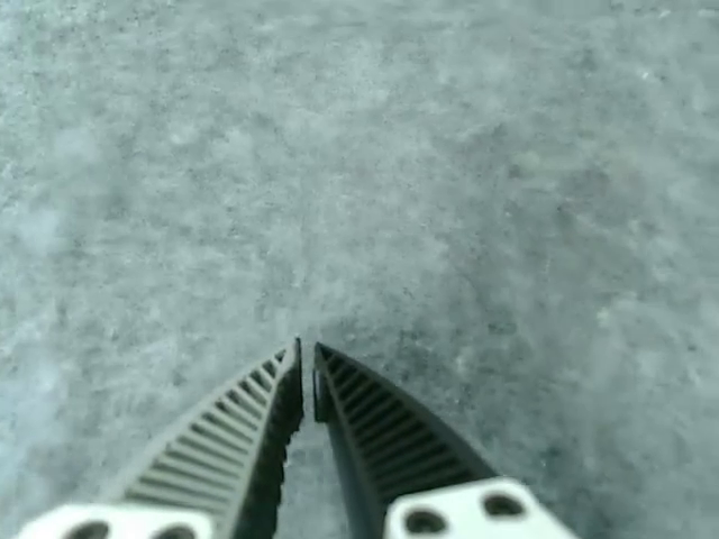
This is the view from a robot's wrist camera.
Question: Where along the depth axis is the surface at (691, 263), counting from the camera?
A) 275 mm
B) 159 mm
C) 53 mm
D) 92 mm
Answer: B) 159 mm

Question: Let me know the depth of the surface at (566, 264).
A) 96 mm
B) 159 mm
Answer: B) 159 mm

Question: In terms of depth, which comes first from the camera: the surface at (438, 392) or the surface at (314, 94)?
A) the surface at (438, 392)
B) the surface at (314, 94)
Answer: A) the surface at (438, 392)

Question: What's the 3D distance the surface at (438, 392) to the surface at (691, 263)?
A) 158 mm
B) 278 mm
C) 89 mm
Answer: C) 89 mm

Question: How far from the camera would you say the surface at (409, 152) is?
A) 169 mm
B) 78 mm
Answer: A) 169 mm

